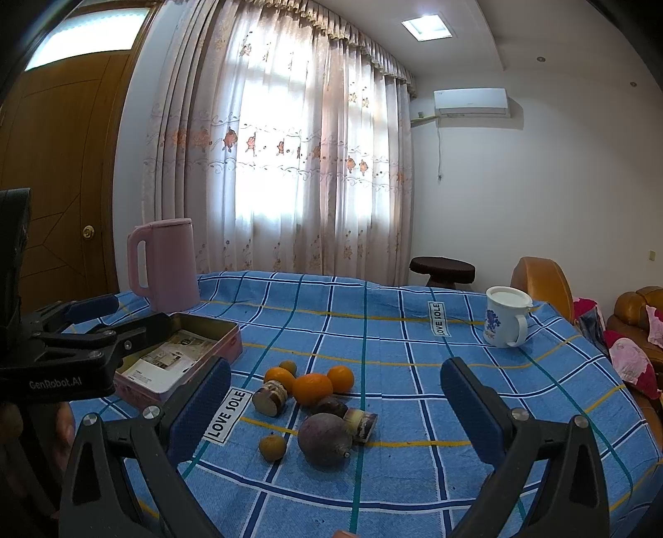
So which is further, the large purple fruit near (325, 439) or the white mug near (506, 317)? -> I think the white mug.
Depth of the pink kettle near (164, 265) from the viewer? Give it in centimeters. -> 48.5 cm.
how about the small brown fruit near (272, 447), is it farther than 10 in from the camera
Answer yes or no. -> No
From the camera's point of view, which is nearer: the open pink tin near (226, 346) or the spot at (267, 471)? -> The spot at (267, 471), it seems.
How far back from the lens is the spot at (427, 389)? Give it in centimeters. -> I'd say 30.2 cm.
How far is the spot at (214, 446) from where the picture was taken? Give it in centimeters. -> About 19.9 cm from the camera.
